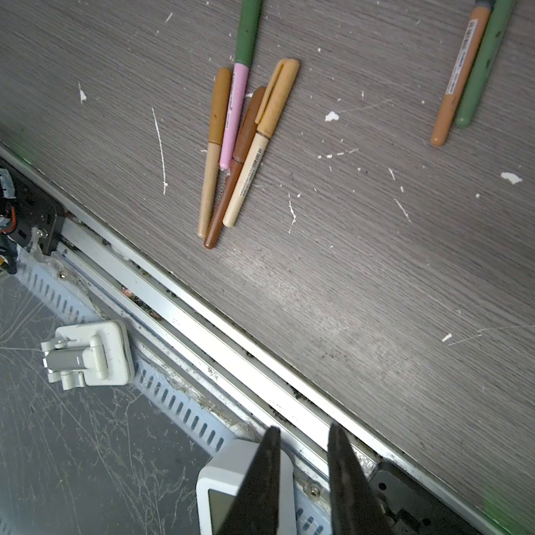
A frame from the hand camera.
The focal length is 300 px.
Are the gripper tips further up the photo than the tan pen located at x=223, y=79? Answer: No.
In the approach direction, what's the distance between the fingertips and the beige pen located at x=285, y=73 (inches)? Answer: 8.5 inches.
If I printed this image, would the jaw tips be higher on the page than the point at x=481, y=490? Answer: Yes.
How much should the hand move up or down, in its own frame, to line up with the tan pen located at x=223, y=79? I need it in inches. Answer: Up 4.3 inches.
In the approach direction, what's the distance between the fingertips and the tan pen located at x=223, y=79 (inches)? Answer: 9.3 inches.
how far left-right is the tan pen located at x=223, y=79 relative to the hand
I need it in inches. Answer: Left 2.7 inches.
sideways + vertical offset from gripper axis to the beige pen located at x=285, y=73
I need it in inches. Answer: Left 0.6 inches, then up 4.4 inches.
